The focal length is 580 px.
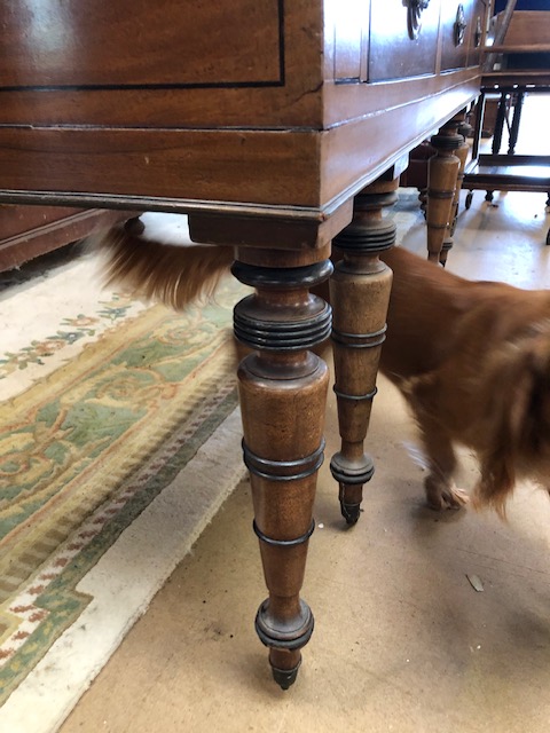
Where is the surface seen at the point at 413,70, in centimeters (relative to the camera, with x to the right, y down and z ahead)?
(15, -33, 65)

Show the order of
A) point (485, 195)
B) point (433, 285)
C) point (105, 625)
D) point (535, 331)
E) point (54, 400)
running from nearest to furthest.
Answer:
point (535, 331), point (105, 625), point (433, 285), point (54, 400), point (485, 195)

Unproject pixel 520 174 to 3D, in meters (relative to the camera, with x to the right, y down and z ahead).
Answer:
(1.09, -0.85, 2.59)

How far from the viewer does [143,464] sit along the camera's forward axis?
3.58ft

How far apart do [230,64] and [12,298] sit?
1.68 metres

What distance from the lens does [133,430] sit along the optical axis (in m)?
1.19

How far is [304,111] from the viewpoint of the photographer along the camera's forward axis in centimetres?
36

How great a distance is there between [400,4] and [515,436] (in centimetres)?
46

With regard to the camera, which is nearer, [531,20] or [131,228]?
[131,228]

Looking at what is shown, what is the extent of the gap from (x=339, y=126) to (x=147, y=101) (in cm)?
13

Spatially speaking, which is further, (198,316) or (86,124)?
(198,316)

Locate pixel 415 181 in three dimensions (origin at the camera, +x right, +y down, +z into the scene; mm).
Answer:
(621, -819, 2588)

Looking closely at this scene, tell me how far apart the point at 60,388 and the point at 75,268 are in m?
0.90

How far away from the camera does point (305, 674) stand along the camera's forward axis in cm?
74

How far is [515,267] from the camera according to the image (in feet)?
6.97

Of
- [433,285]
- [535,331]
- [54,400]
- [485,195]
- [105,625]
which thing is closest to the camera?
[535,331]

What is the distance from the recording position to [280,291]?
0.49 meters

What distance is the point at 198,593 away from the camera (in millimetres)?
843

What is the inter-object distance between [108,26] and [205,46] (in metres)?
0.07

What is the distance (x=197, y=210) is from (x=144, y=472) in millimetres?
750

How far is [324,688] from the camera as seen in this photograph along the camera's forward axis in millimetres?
722

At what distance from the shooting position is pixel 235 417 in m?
1.24

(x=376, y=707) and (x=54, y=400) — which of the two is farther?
(x=54, y=400)
